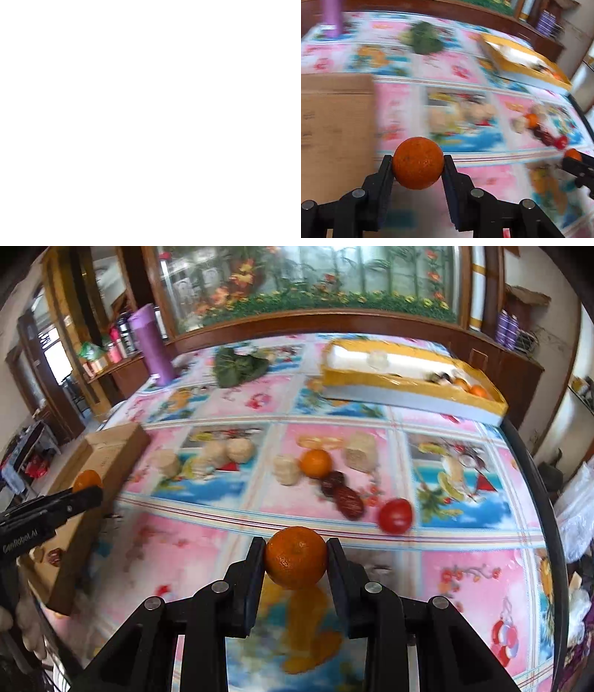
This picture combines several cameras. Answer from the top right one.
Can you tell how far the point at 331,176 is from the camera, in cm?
That's 15.1 cm.
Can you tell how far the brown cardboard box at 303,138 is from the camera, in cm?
That's 16.3 cm.
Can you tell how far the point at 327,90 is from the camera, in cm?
That's 22.4 cm.
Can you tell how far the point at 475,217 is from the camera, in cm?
That's 7.0 cm.
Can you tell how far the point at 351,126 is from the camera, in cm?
That's 20.1 cm.
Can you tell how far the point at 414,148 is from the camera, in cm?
That's 10.8 cm.
